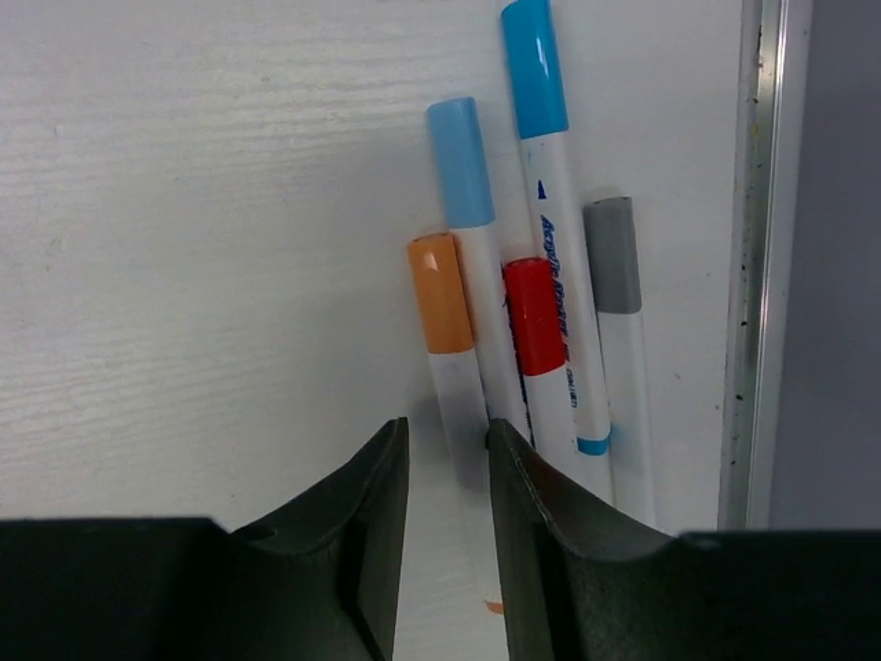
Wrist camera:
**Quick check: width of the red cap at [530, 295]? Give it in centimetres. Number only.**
1.2

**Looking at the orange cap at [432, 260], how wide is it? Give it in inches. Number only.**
0.5

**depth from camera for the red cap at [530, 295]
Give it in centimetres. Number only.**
14.3

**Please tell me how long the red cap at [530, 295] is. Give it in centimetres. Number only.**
3.1

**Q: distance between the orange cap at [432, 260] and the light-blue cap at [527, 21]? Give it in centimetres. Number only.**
6.0

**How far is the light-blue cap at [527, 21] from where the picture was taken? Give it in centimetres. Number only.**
12.6

